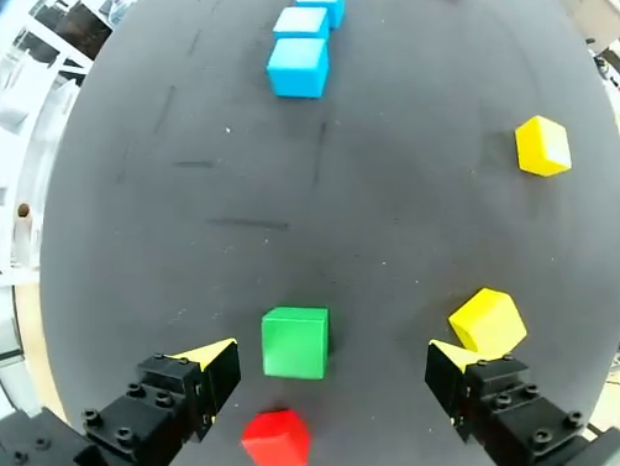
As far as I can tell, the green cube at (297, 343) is 11.4 cm from the camera.
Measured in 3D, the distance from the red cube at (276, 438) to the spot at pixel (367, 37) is 27.3 cm.
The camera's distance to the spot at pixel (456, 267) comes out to 13.2 cm.
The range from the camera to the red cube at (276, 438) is 11.2 cm.
